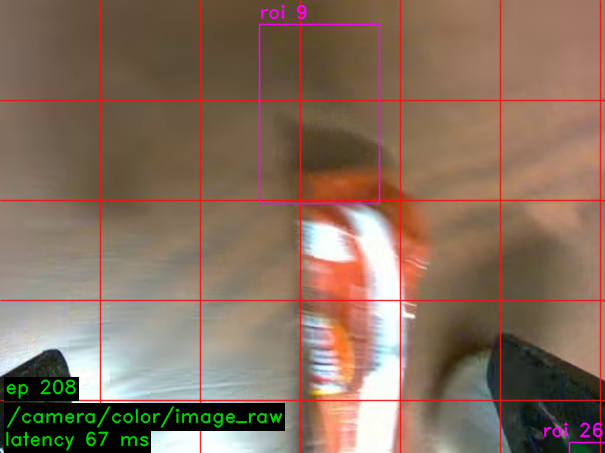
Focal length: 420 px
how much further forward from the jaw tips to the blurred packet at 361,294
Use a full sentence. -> The remaining forward travel before the fingers are even with the blurred packet at 361,294 is 6.2 cm.
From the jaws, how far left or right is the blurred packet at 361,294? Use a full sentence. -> Taken left-right from the claw, the blurred packet at 361,294 is located 3.5 cm to the right.
